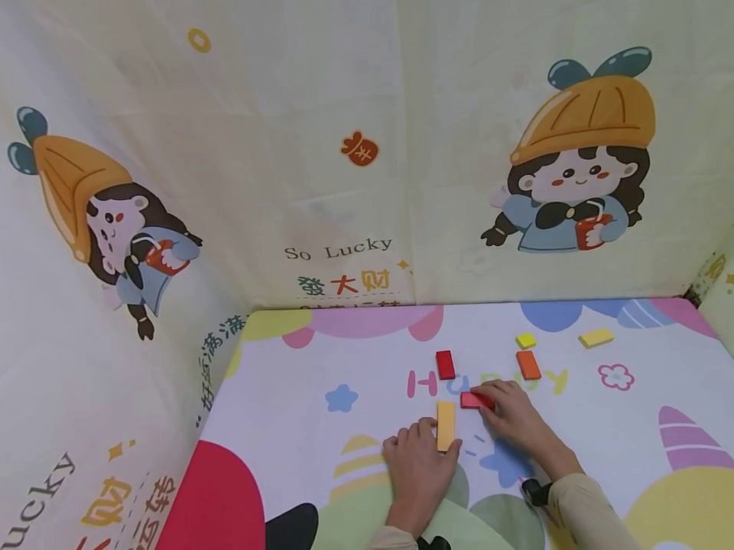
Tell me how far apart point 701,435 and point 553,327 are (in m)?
0.29

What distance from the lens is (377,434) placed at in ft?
2.01

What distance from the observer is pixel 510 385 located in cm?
58.7

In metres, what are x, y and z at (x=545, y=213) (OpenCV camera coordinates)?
(0.323, -0.125, 0.608)

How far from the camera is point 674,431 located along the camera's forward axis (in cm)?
52.9

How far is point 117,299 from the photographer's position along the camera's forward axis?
0.57 meters

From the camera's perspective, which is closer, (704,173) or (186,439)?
(704,173)

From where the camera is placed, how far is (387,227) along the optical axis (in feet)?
2.20

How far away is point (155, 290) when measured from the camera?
71.5cm

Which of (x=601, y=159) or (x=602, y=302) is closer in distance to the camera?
(x=601, y=159)

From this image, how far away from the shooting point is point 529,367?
0.64 m

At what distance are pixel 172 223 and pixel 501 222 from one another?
0.62m

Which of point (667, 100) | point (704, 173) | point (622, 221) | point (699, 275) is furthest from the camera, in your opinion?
point (699, 275)

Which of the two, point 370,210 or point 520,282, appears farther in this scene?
point 520,282

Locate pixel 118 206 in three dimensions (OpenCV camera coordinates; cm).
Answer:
(-40.9, -12.6, 63.6)

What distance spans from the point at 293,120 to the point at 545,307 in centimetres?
63.7

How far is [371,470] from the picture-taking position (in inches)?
22.54

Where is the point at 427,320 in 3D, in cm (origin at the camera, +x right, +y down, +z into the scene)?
(13.5, 11.3, 76.7)

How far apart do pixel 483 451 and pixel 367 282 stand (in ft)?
1.37

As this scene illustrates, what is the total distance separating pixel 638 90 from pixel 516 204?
0.780 ft

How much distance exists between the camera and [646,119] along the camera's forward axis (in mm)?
483

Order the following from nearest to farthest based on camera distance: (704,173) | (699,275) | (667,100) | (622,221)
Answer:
(667,100), (704,173), (622,221), (699,275)

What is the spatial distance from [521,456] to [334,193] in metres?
0.57
